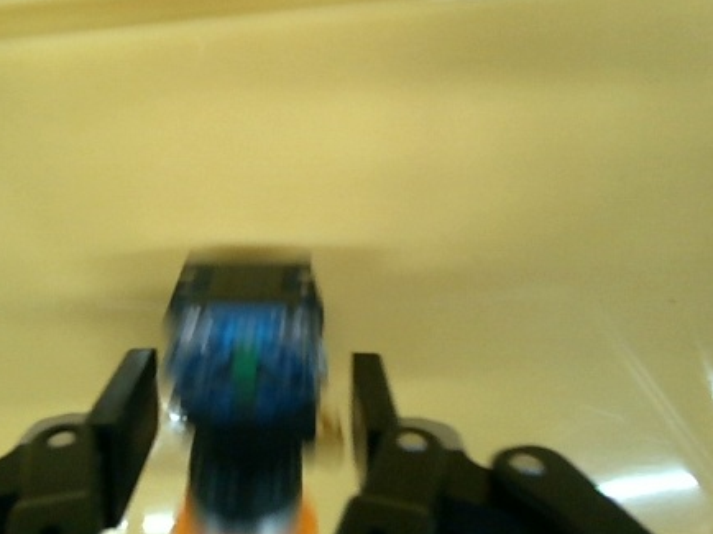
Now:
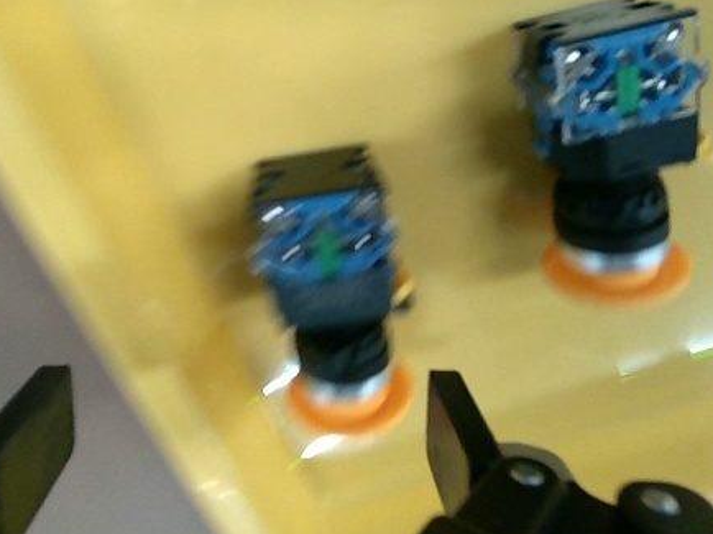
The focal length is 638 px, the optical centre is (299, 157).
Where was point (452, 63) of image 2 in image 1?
[137, 264]
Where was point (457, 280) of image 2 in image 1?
hidden
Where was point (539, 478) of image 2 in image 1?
on the gripper
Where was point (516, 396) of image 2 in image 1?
out of view
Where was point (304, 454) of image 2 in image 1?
out of view
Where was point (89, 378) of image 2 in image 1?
out of view
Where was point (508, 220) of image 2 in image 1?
hidden
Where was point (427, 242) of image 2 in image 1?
hidden
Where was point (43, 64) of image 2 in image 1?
out of view
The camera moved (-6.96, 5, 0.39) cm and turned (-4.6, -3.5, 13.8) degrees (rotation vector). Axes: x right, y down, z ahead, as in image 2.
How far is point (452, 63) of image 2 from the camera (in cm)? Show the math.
Same point in image 1: (137, 264)
Lens distortion: small
Corrected for the turn = (137, 264) rotated by (4.6, 3.5, -13.8) degrees = (203, 241)
Parallax in x = 203 - 452 = -249 px
Pixels from centre = 203 - 299 = -96 px
Depth = (focal length * move right - pixels from centre * move ahead) / parallax = (638 * (-6.96) - (-96) * 0.39) / (-249) = (-4440.48 - (-37.44)) / (-249) = -4403.04 / (-249) = 17.7 cm
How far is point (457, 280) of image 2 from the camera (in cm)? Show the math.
Same point in image 1: hidden, so can't triangulate
Estimated depth: about 20.5 cm
